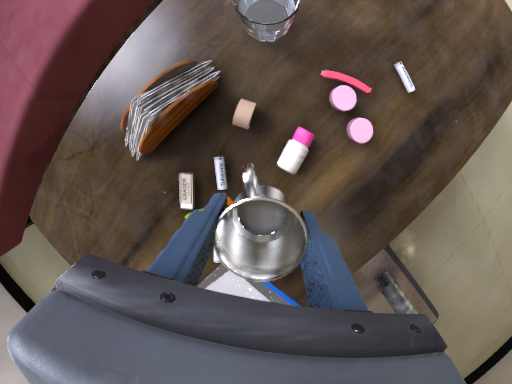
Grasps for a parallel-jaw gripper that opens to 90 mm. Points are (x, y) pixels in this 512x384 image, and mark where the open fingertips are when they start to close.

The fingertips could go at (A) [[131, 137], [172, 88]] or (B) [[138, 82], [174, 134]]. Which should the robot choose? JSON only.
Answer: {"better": "B", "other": "slips"}

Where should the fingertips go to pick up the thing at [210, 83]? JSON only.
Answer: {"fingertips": [[134, 89], [179, 127]]}

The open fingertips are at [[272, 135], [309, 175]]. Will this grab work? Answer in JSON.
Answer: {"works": true}

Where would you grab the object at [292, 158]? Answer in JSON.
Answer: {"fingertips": [[279, 140], [310, 157]]}

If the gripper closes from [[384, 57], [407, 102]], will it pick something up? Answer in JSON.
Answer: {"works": false, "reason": "slips"}

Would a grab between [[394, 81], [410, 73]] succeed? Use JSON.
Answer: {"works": true}

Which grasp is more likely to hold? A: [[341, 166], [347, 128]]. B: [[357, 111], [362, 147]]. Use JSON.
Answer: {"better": "B", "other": "finger_hits_object"}

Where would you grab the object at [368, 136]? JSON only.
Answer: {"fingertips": [[356, 149], [359, 111]]}

